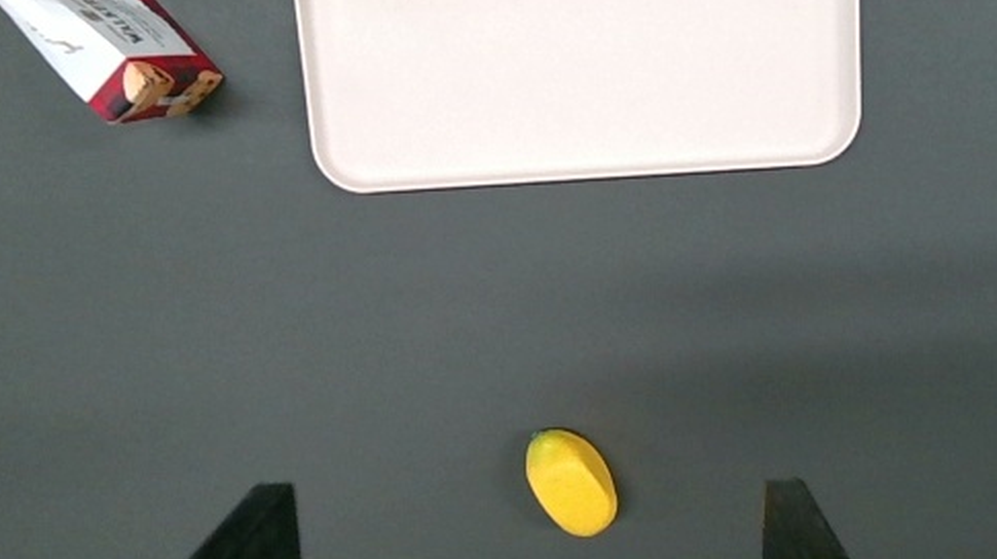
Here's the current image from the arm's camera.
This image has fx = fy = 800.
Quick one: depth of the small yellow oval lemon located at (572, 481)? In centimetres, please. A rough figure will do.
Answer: About 56 centimetres.
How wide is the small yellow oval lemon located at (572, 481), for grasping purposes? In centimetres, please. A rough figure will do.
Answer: Roughly 6 centimetres.
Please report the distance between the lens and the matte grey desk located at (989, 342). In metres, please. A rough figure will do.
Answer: That's 0.58 metres.
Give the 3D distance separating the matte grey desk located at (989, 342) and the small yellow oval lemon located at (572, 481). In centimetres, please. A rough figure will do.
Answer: About 32 centimetres.
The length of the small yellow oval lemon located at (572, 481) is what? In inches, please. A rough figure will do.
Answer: My estimate is 3 inches.
